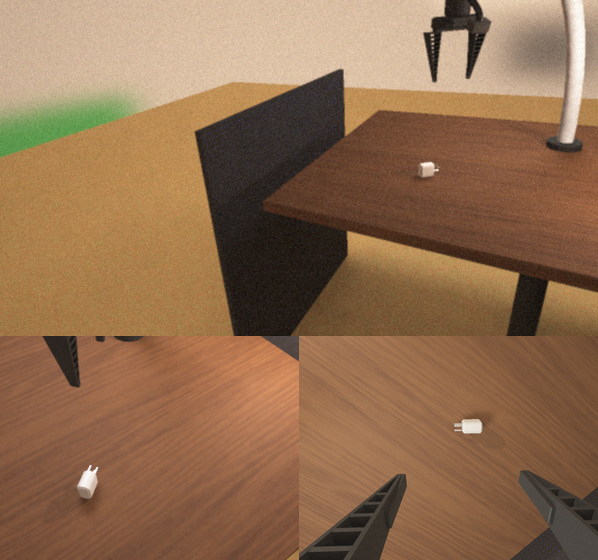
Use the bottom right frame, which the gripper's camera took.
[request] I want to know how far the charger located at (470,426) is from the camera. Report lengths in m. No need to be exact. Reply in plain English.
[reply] The depth of the charger located at (470,426) is 0.34 m.
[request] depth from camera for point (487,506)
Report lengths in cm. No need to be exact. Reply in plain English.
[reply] The range from the camera to point (487,506) is 45 cm.
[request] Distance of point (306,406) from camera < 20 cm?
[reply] no
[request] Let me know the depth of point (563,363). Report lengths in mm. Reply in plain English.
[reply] Measured from the camera, point (563,363) is 340 mm away.
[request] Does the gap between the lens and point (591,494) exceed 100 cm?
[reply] no
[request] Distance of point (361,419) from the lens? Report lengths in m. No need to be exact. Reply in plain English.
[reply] The z-distance from the camera to point (361,419) is 0.37 m.
